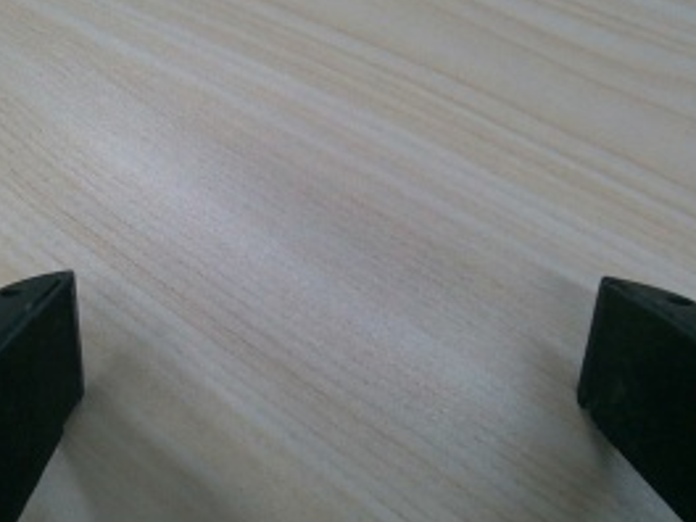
Depth-wise, the surface at (689, 25) exceeds the surface at (286, 286) by 4.2 centimeters.
Depth-wise, the surface at (359, 230) exceeds the surface at (315, 502) by 2.3 centimeters.
Depth-wise, the surface at (686, 54) exceeds the surface at (386, 399) by 4.5 centimeters.
The estimated depth of the surface at (562, 241) from the camera is 12.2 centimeters.
